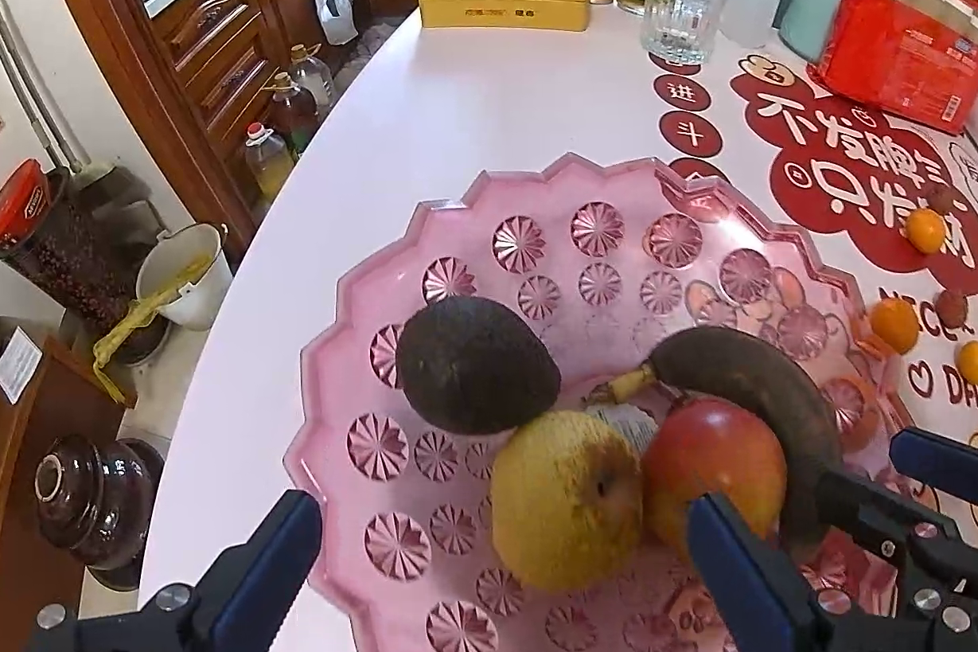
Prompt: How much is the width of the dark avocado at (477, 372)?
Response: 5.8 cm

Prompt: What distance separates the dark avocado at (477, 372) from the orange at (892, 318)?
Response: 27.5 cm

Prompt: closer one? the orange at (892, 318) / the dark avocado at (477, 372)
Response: the dark avocado

